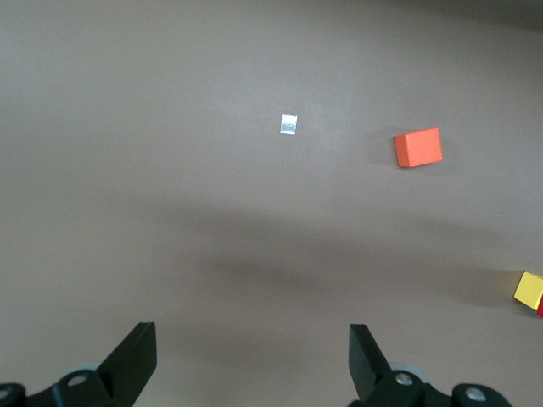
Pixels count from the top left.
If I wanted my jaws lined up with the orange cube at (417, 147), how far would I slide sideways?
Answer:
Right 0.220 meters
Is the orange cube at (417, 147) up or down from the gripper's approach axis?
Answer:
Up
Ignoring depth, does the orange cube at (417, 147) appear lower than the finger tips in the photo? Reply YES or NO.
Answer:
NO
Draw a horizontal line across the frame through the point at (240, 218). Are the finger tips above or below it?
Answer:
Below
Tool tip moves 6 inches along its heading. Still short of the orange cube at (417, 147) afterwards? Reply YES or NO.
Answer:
YES
